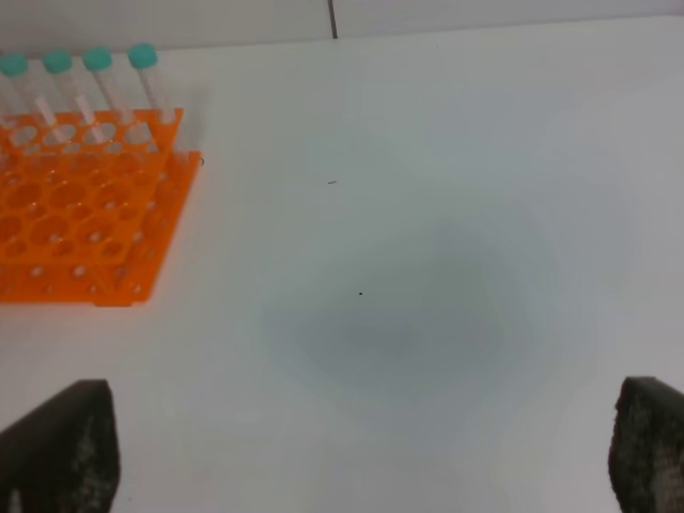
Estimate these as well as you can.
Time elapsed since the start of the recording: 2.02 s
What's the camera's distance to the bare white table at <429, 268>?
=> about 47.8 cm
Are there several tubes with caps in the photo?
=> Yes, there are.
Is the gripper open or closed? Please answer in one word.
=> Open
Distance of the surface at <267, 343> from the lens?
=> about 45.1 cm
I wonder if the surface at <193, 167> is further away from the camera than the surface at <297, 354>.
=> yes
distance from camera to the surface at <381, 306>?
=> about 46.1 cm
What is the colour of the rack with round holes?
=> The rack with round holes is orange.
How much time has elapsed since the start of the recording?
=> The time elapsed since the start of the recording is 2.02 s.
